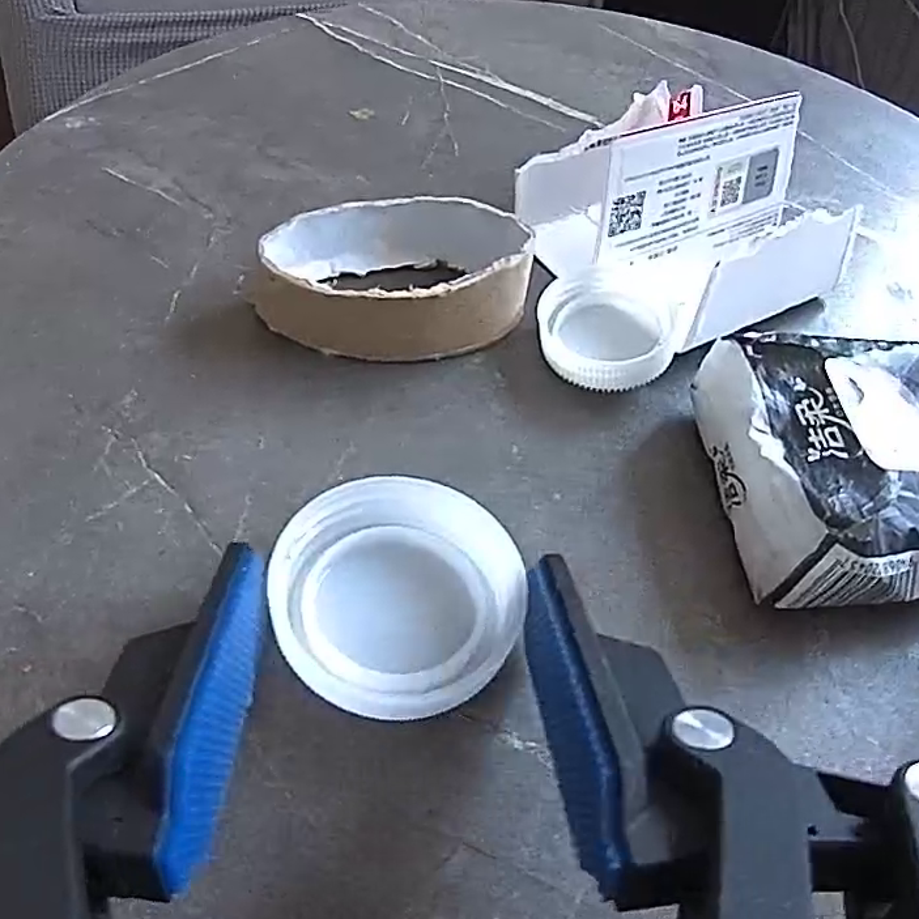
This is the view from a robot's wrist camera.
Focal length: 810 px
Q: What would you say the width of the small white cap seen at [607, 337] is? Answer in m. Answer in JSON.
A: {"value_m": 0.031}
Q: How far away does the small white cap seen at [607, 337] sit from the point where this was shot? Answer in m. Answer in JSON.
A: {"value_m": 0.173}
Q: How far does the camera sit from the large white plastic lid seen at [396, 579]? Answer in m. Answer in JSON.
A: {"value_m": 0.128}
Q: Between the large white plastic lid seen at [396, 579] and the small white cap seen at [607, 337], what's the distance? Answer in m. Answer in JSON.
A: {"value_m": 0.077}
